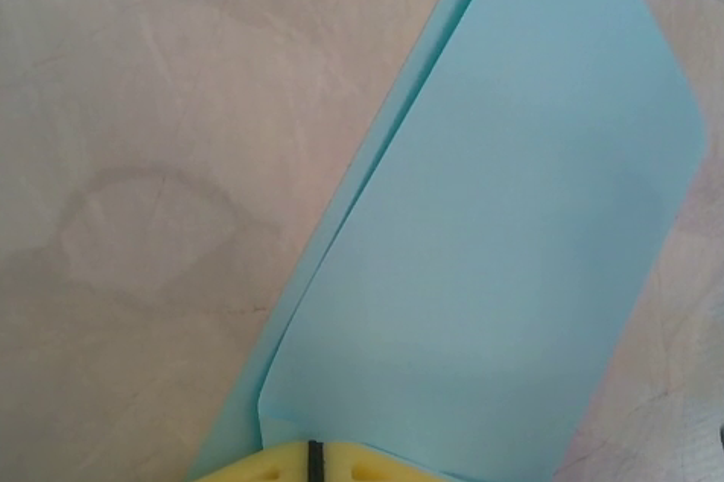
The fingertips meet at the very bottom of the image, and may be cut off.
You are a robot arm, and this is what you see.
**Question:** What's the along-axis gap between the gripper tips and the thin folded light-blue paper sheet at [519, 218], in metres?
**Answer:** 0.040

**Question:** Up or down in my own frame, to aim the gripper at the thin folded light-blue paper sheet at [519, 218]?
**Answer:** up

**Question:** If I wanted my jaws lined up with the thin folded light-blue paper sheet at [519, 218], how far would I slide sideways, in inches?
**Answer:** 1.6 to the right

